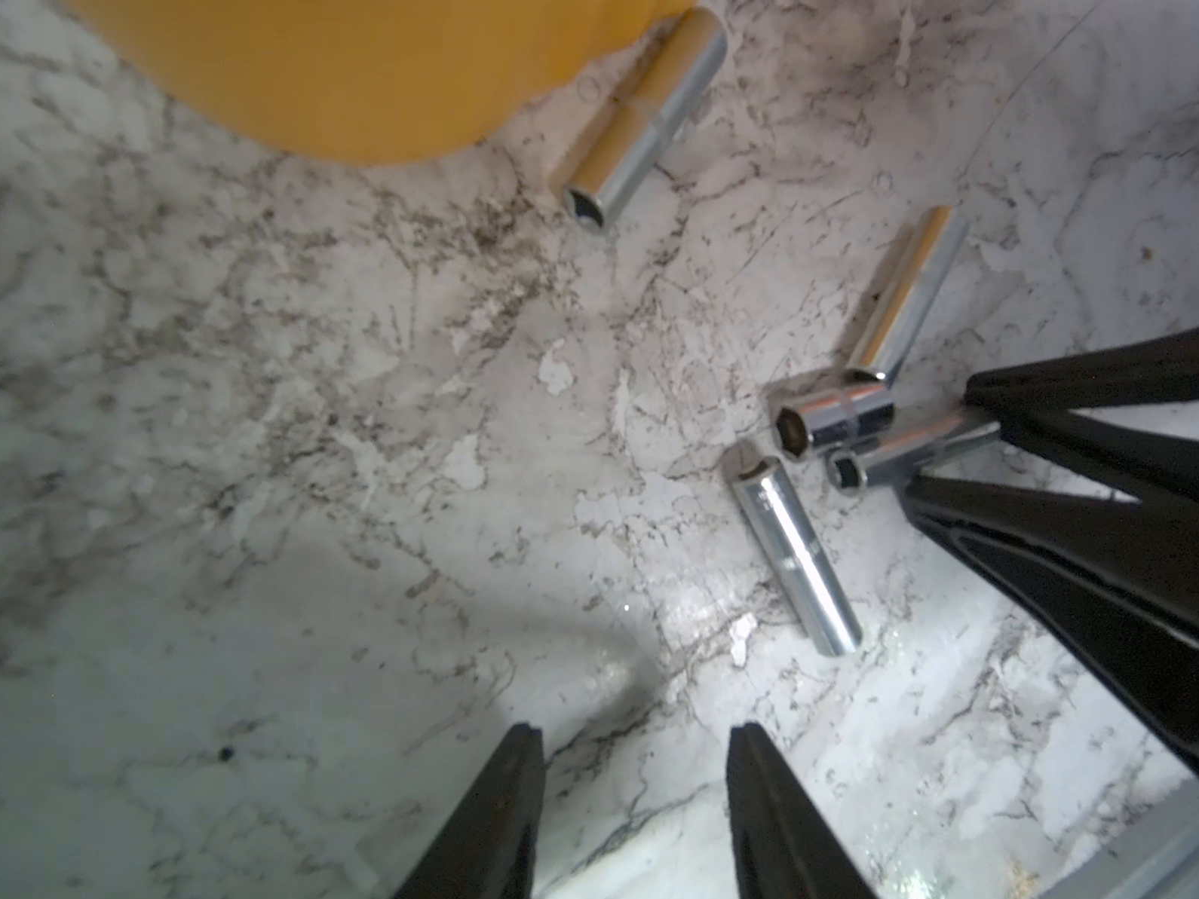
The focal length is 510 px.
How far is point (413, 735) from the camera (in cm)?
9.4
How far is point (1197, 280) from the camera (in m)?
0.17
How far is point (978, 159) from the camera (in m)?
0.14
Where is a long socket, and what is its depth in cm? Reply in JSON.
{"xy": [765, 491], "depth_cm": 10.8}
